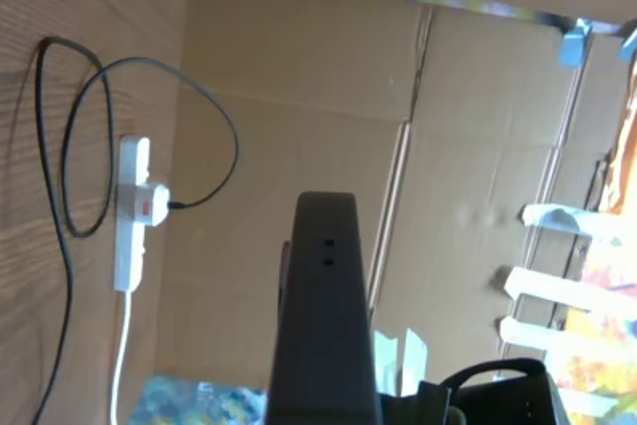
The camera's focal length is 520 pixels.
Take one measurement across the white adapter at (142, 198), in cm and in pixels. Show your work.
True span ≈ 21.2 cm
Edges: (139, 285), (145, 137)
Span in the image = √((145 - 139)² + (285 - 137)²) = 148 px
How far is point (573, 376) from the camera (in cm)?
115.4
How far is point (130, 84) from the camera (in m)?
0.656
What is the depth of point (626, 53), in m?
0.996
